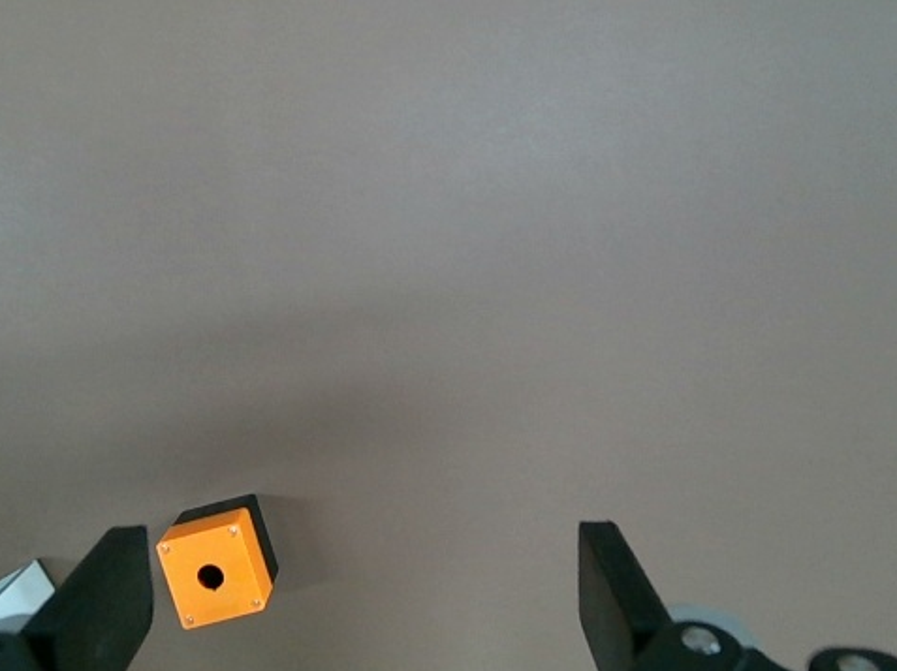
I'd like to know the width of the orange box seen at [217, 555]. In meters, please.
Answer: 0.087 m
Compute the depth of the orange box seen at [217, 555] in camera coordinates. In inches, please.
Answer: 23.3 in
